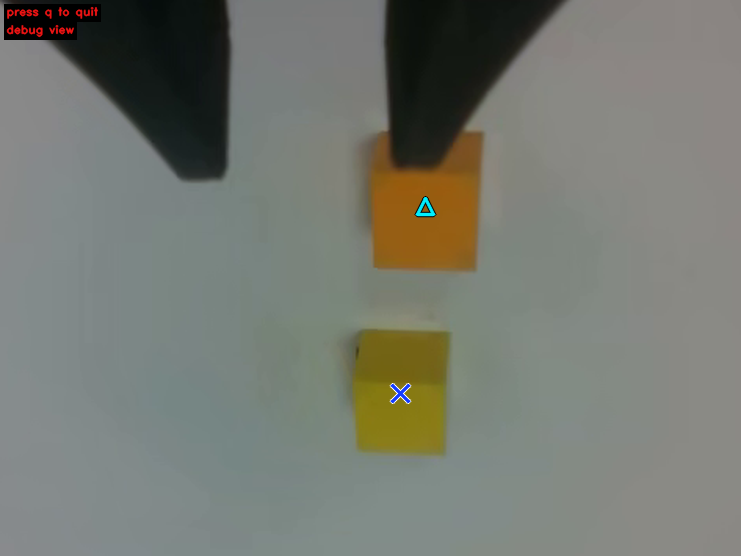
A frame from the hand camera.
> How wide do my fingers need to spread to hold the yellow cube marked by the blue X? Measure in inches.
1.6 inches, roughly.
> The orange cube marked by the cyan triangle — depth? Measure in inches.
13.9 inches.
